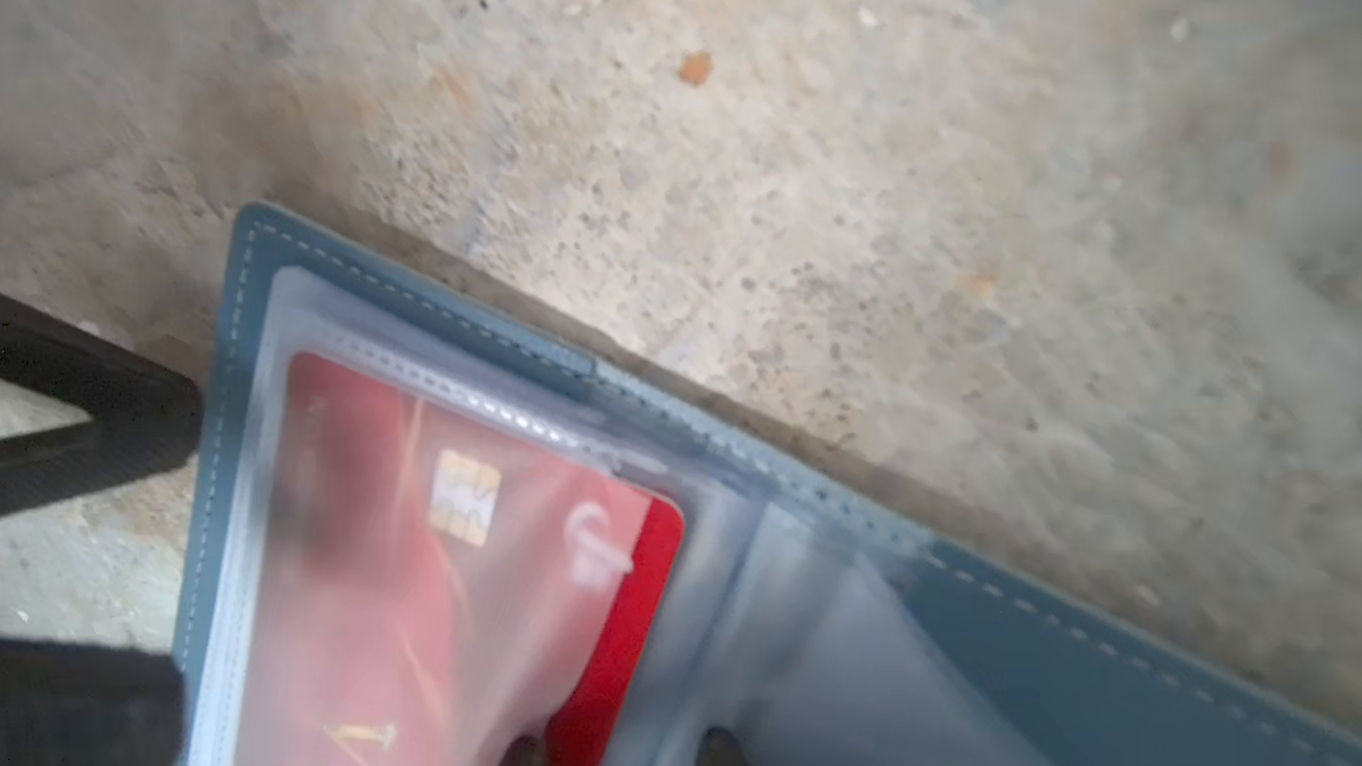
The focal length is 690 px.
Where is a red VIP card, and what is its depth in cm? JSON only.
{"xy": [449, 554], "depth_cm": 9.1}
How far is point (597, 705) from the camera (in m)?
0.090
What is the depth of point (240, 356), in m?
0.109
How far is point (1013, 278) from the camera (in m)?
0.075
